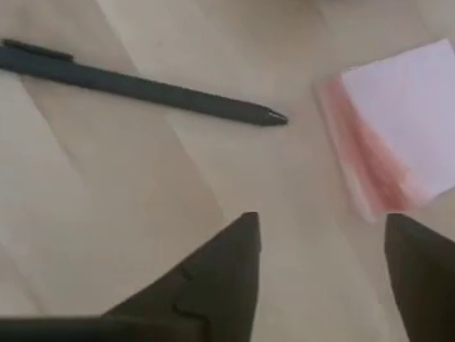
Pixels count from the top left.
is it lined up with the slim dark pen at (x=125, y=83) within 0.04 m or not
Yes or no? No.
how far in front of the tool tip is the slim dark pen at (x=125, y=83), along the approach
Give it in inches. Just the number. 3.5
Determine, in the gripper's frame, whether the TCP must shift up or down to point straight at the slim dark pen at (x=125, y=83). up
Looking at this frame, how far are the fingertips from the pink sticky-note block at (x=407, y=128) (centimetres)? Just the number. 12.6
